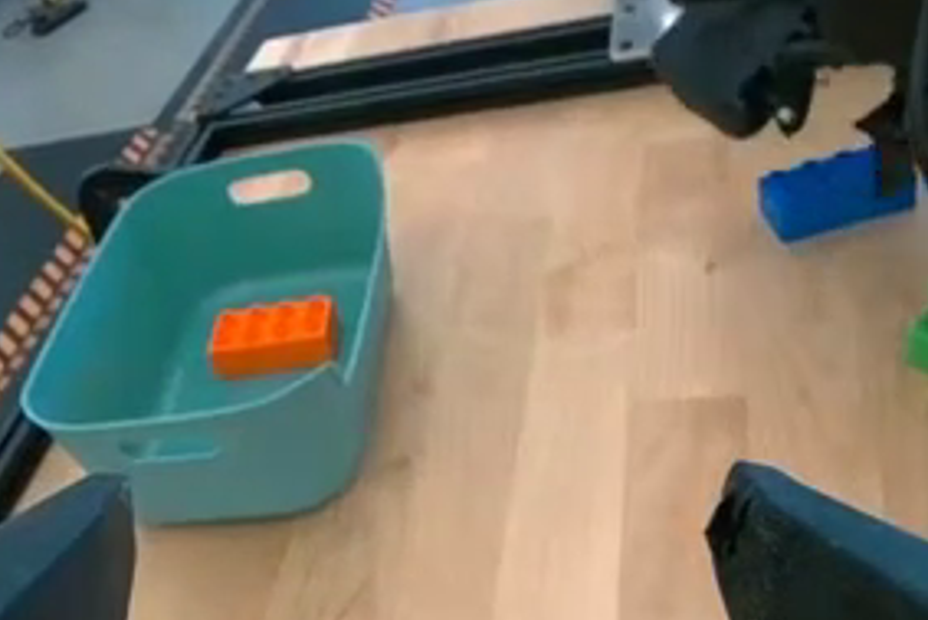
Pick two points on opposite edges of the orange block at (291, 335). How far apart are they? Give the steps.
Actual size ≈ 6.7 cm
Edges: (212, 348), (335, 329)
Size in the image = √((335 - 212)² + (348 - 329)²) = 124 px
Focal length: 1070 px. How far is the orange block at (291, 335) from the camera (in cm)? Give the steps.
Depth = focal length × actual size / size in the image = 1070 × 6.7 / 124 = 57.8 cm
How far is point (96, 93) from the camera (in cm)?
337.9
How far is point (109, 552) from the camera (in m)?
0.098
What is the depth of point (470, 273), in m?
0.574
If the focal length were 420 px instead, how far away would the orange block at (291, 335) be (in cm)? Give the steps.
Depth = focal length × actual size / size in the image = 420 × 6.7 / 124 = 22.7 cm
